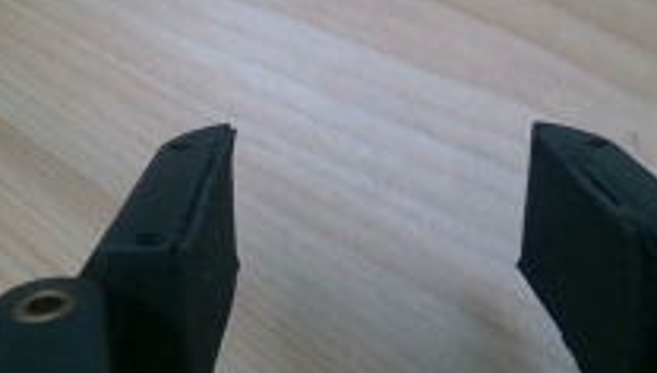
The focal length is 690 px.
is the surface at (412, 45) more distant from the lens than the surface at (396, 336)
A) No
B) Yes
B
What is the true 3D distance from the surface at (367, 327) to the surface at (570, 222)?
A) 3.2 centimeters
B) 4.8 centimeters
B
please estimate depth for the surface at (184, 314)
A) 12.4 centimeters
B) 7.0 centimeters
B
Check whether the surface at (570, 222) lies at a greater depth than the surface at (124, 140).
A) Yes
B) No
B
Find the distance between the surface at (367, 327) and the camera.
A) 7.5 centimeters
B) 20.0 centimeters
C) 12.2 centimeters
C
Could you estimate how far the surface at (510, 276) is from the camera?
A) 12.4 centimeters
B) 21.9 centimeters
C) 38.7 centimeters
A
